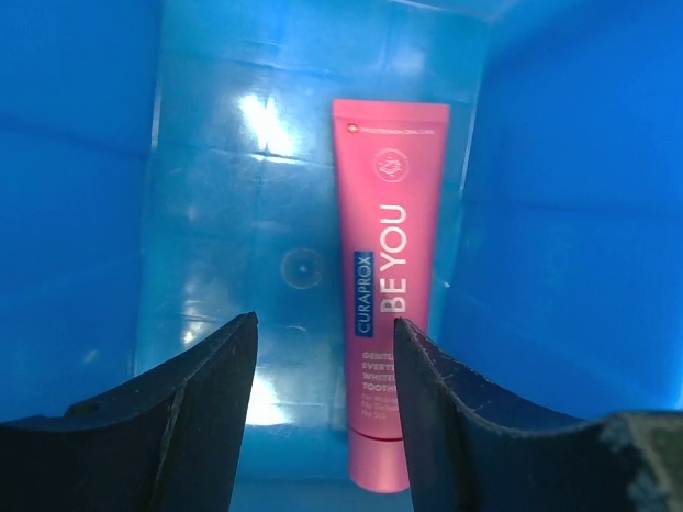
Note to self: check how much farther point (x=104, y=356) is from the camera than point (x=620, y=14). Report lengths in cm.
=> Something like 4.2 cm.
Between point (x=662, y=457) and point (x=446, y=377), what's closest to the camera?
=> Point (x=662, y=457) sits closer.
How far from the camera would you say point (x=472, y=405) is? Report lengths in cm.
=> I'd estimate 7.5 cm.
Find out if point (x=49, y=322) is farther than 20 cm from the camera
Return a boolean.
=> false
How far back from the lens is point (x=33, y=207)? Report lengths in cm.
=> I'd estimate 9.4 cm.
